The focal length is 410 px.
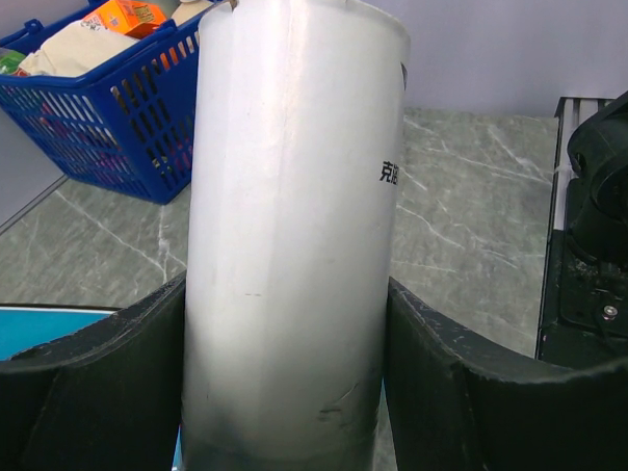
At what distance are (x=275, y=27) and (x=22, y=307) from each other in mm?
466

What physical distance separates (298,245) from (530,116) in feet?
1.980

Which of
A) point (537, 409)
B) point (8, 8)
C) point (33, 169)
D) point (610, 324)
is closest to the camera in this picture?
point (537, 409)

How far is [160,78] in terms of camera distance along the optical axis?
0.490 meters

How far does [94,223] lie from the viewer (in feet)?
1.881

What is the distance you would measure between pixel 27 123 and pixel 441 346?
658mm

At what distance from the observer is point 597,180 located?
0.317 m

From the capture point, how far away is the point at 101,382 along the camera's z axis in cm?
7.3

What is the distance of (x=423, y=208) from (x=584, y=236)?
0.546ft

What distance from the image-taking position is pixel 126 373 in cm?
8.3

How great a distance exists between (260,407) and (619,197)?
0.336 meters

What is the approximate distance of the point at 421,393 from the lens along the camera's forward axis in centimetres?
9.1

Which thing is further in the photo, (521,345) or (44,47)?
(44,47)

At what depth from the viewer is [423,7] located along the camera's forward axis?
58.3 centimetres

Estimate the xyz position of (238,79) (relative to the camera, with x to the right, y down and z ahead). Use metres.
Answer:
(-0.018, -0.038, 0.097)

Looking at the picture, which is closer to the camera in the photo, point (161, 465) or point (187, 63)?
point (161, 465)

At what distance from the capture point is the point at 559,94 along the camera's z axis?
0.593m

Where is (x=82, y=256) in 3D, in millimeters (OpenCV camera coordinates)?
(-305, 27, 528)

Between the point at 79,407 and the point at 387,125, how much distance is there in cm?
9.1

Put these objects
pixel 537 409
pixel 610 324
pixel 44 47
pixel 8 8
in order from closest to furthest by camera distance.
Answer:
pixel 537 409 → pixel 610 324 → pixel 44 47 → pixel 8 8

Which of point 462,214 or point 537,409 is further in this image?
point 462,214

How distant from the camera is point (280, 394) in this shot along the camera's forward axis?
9.9 cm

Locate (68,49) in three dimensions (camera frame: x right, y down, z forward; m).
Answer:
(-0.284, -0.215, 0.460)
